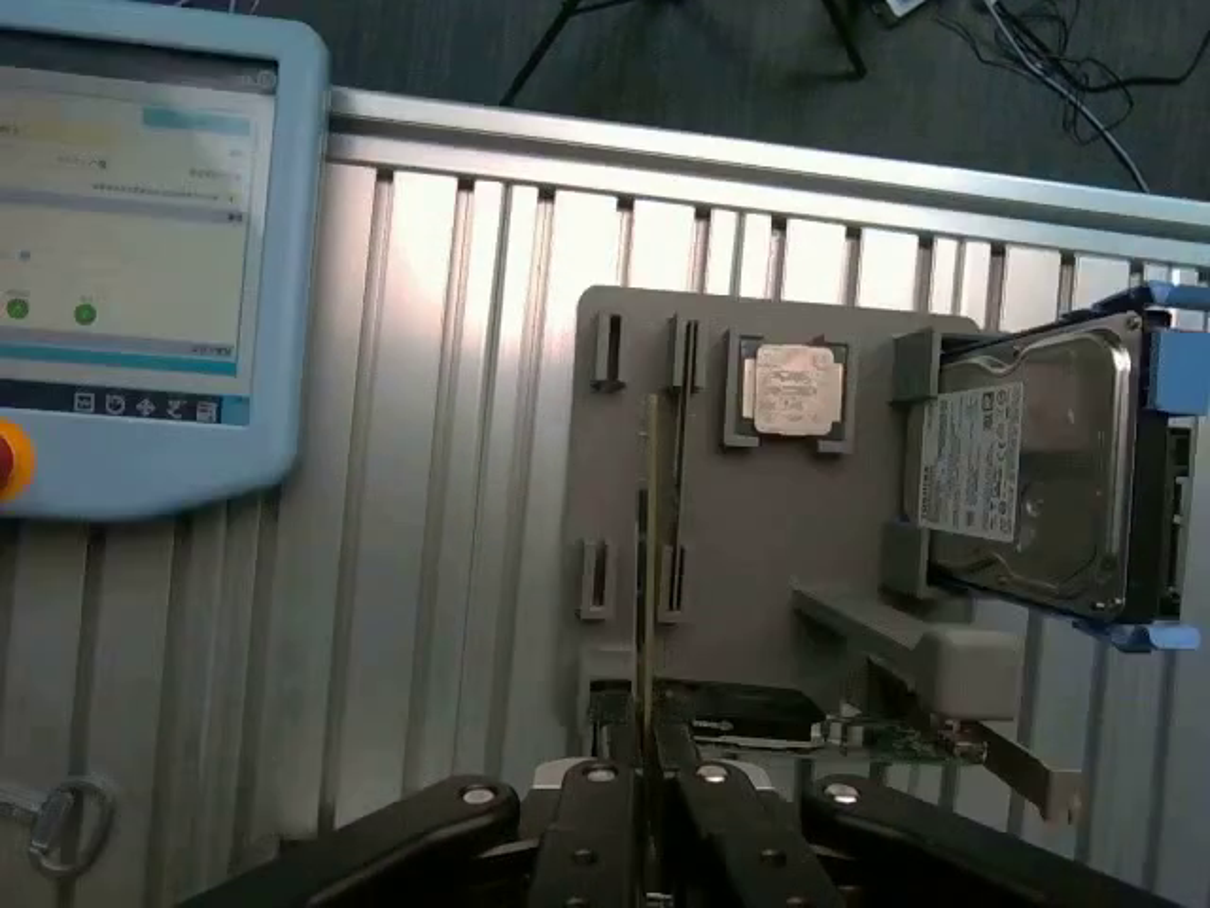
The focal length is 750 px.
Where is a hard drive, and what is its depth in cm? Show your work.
Position in the image: (1052, 473)
Opposite edges: (1049, 608), (1055, 324)
Size in the image = sqrt((1055 - 1049)^2 + (608 - 324)^2) = 284 px
Physical size: about 10.4 cm
Distance from the camera = focal length * physical size / size in the image = 750 * 10.4 / 284 = 27.5 cm
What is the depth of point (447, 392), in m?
0.368
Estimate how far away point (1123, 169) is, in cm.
128.6
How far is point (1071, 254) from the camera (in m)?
0.396
